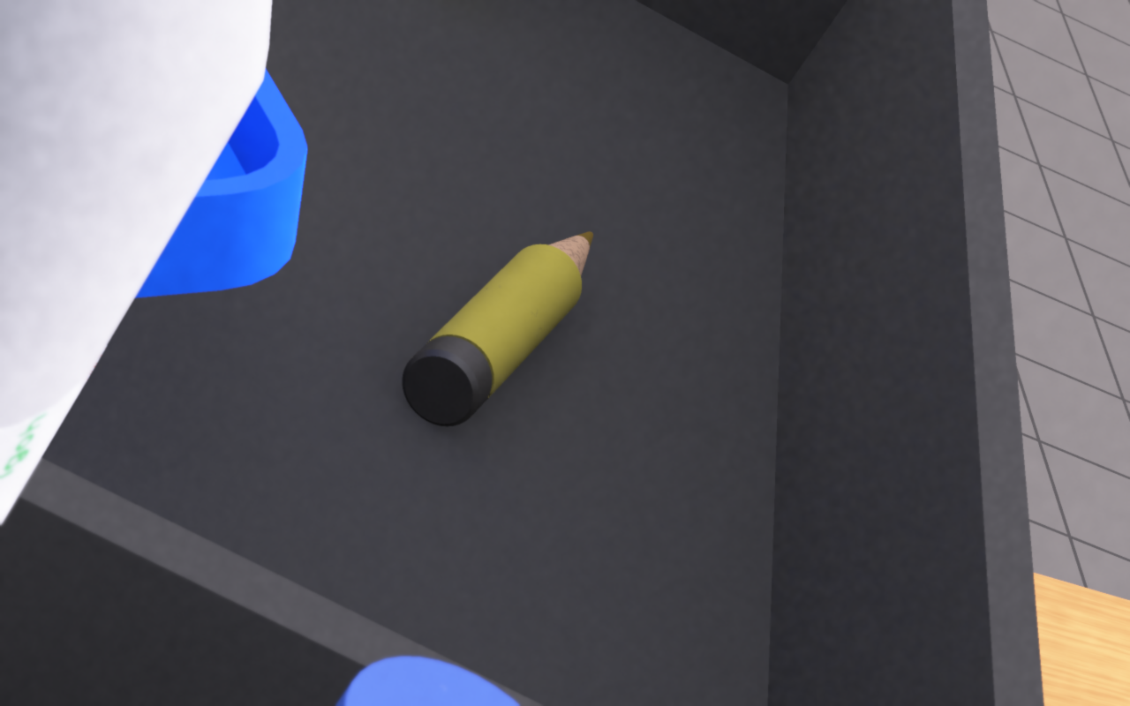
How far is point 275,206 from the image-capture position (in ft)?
1.692

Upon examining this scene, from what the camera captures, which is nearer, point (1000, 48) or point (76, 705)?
point (76, 705)

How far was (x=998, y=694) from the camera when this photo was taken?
1.687 ft

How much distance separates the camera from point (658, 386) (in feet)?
2.219

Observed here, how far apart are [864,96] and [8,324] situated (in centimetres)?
47.5

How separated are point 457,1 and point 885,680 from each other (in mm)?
258

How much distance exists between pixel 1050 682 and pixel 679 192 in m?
0.168

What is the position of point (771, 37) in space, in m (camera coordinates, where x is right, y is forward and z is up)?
(0.052, 0.815, 0.080)

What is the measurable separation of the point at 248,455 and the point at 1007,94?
0.375 meters

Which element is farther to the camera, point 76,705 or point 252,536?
point 252,536

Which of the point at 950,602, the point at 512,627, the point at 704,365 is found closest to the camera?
the point at 950,602

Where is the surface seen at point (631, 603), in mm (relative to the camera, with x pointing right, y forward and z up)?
(13, 612, -48)

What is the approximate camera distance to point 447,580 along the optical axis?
1.925ft

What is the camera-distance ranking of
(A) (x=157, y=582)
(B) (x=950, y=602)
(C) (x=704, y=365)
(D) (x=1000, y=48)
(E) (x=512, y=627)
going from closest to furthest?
(A) (x=157, y=582)
(B) (x=950, y=602)
(E) (x=512, y=627)
(C) (x=704, y=365)
(D) (x=1000, y=48)

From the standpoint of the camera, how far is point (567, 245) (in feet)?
2.211

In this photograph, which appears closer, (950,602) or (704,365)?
(950,602)

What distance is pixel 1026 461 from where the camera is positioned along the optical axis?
0.743 m

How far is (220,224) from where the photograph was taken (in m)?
0.511

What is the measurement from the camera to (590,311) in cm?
68.5

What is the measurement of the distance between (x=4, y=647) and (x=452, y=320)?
0.672ft

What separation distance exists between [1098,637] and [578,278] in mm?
130

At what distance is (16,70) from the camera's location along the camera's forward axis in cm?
27.6

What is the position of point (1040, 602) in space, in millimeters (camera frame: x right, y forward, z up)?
(97, 654, -51)
